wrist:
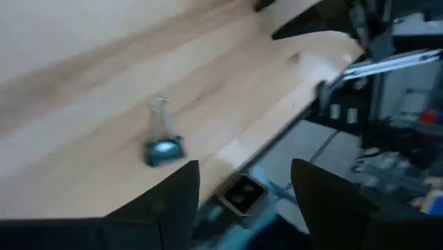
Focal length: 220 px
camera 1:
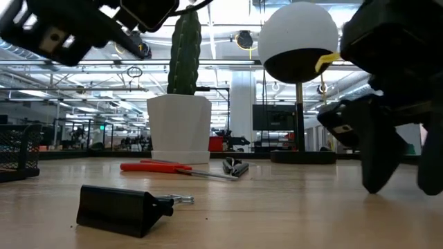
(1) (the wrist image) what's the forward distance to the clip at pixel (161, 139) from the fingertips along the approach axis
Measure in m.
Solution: Approx. 0.080 m
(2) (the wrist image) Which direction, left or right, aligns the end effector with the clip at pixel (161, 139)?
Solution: Left
